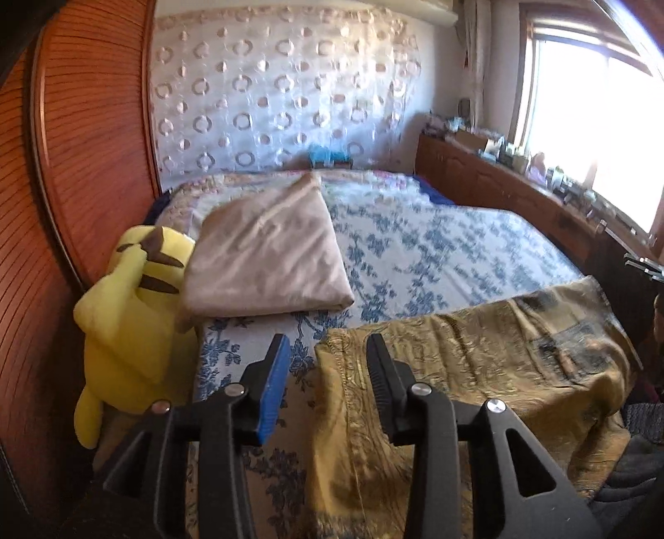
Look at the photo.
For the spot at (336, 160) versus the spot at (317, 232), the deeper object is the spot at (336, 160).
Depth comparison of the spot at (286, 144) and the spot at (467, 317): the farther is the spot at (286, 144).
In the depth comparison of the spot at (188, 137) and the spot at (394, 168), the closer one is the spot at (188, 137).
